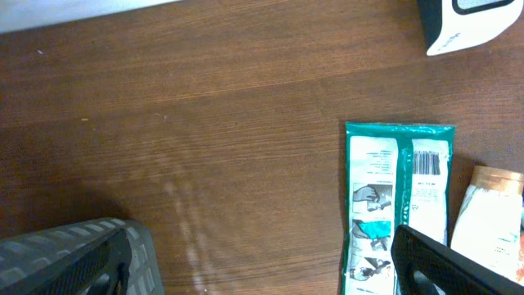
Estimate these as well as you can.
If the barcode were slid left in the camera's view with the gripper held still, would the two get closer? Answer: yes
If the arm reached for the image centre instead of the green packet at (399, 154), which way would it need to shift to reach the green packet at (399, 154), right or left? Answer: right
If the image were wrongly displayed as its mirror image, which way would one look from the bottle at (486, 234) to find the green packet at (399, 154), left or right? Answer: right
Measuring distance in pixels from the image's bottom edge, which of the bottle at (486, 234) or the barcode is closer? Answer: the bottle
